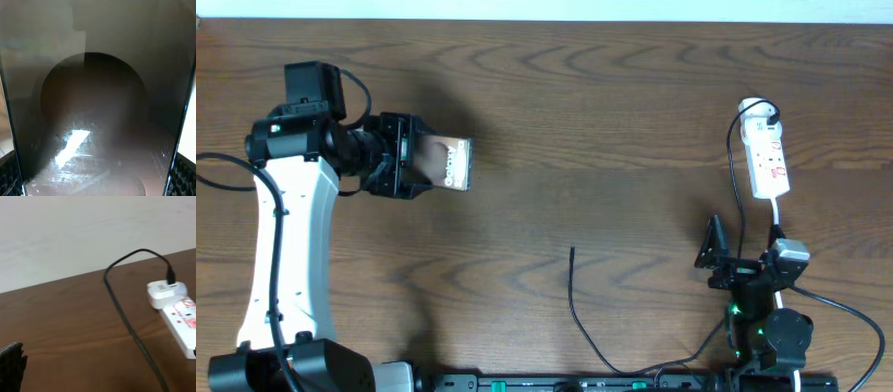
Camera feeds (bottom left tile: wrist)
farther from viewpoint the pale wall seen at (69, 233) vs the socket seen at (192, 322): The pale wall.
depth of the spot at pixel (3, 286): 63.8 centimetres.
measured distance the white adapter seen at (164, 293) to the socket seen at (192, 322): 7.0 centimetres.
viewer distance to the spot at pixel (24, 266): 60.4 centimetres.
